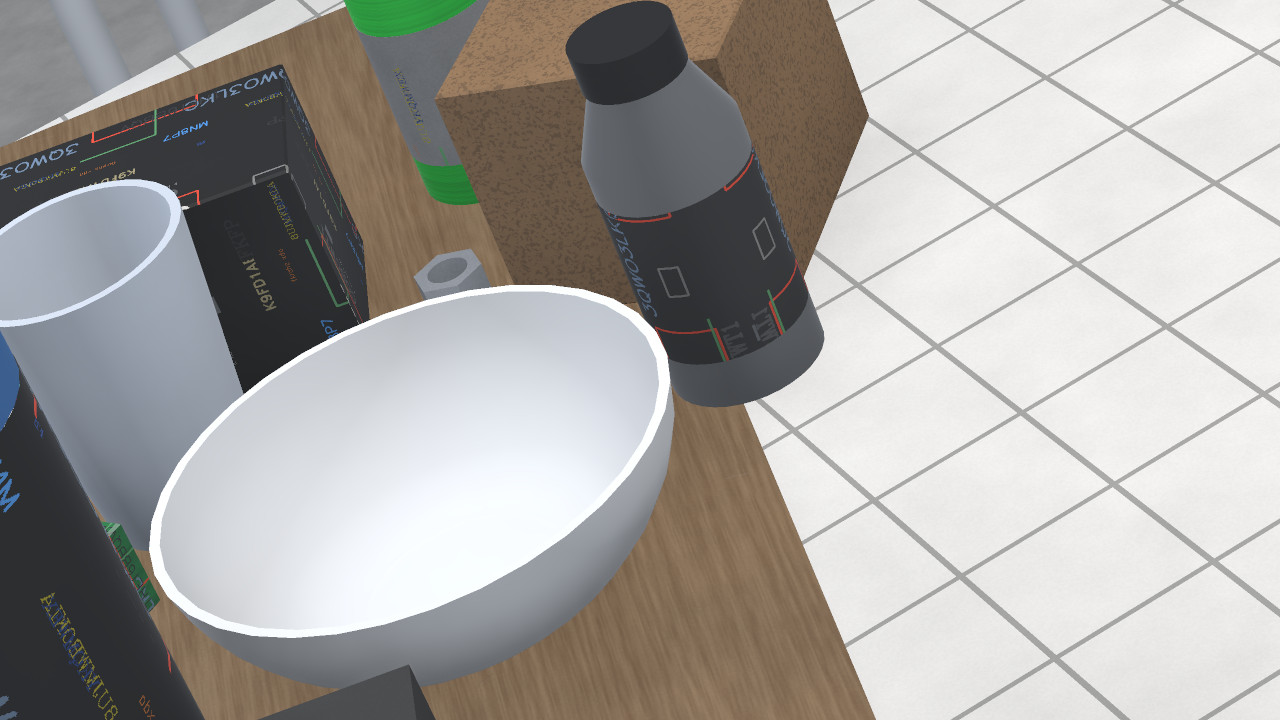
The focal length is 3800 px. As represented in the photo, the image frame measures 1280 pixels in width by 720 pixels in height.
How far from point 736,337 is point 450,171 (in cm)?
17.9

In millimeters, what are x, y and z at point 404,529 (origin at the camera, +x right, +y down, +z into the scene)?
(-64, 46, 1039)

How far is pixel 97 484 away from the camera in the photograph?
1069mm

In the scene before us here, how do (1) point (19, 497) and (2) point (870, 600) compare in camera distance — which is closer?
(1) point (19, 497)

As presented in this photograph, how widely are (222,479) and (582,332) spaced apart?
105 millimetres

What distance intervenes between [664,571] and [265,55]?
389 mm

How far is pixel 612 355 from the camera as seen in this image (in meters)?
1.018

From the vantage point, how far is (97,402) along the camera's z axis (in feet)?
3.426

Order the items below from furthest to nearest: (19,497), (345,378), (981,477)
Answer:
1. (345,378)
2. (981,477)
3. (19,497)

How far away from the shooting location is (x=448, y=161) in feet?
3.857

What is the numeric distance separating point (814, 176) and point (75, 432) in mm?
224

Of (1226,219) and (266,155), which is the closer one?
(1226,219)

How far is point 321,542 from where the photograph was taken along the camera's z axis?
3.396 feet

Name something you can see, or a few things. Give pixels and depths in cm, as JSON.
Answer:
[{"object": "bowl", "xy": [422, 487], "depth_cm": 104.5}, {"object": "cup", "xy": [119, 343], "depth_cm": 103.4}]

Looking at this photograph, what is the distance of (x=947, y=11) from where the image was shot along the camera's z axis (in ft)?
3.879

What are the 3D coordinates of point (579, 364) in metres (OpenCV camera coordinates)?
(-0.016, 0.001, 1.030)

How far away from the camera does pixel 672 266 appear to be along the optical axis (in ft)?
3.341

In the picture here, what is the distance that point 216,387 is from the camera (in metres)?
1.064
